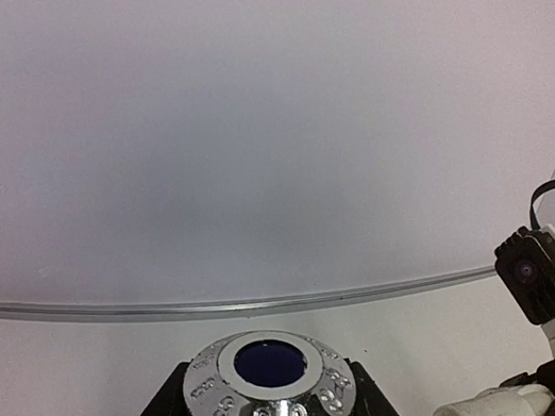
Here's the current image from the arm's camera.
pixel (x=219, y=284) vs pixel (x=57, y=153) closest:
pixel (x=57, y=153)
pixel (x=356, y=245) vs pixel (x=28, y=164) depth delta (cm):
20
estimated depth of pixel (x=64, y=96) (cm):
37
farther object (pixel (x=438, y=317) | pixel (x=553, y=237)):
pixel (x=438, y=317)
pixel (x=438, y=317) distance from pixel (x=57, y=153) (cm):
65
